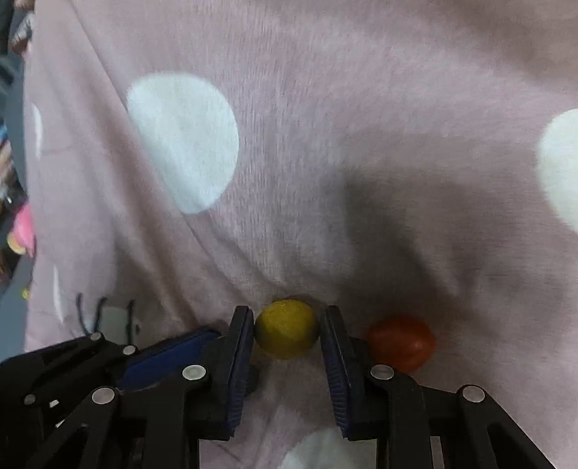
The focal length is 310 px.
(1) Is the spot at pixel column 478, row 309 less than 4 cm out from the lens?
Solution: No.
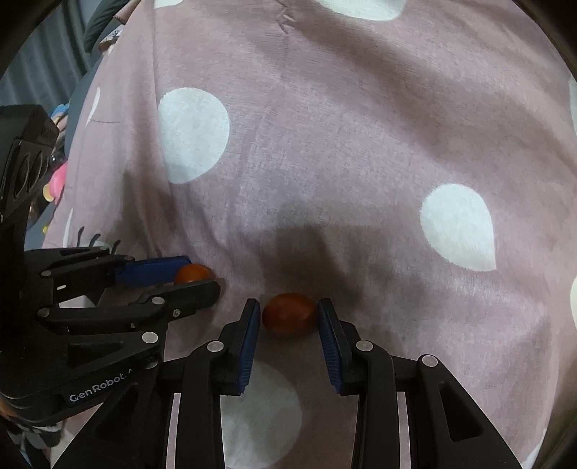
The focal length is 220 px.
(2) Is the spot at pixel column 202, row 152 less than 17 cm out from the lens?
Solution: Yes.
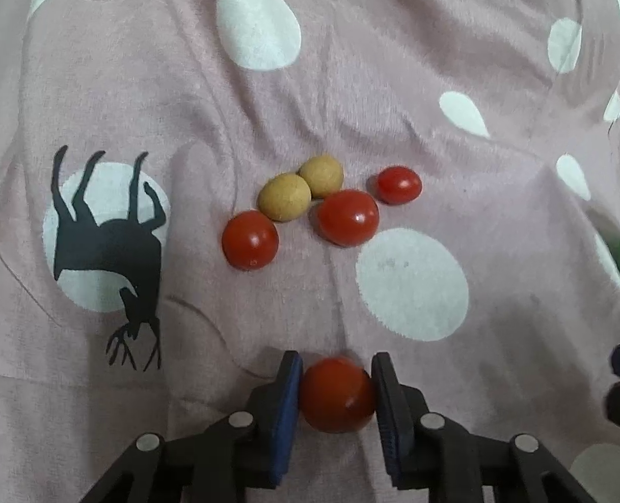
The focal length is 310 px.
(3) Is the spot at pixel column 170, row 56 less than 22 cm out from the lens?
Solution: Yes.
